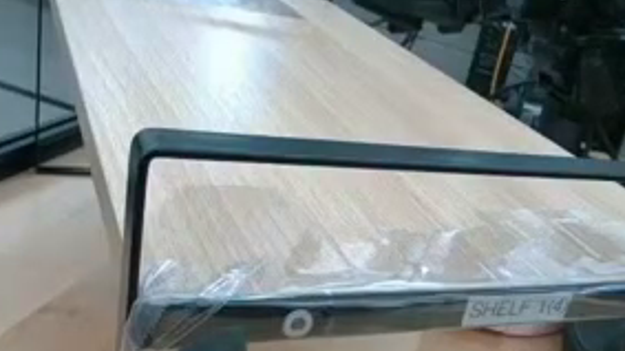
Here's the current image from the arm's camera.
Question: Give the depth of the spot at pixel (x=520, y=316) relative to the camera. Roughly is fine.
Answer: Judging by eye, the spot at pixel (x=520, y=316) is 17 cm from the camera.

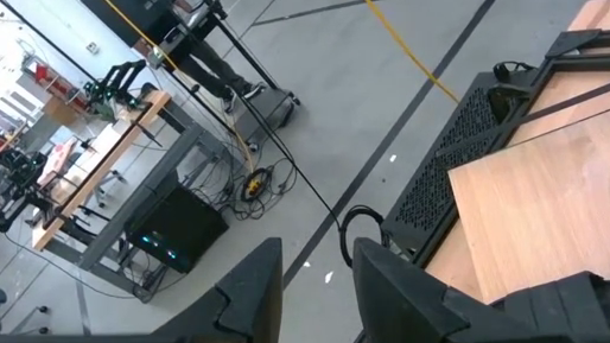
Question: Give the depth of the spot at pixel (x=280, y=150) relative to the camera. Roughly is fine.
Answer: Judging by eye, the spot at pixel (x=280, y=150) is 280 cm from the camera.

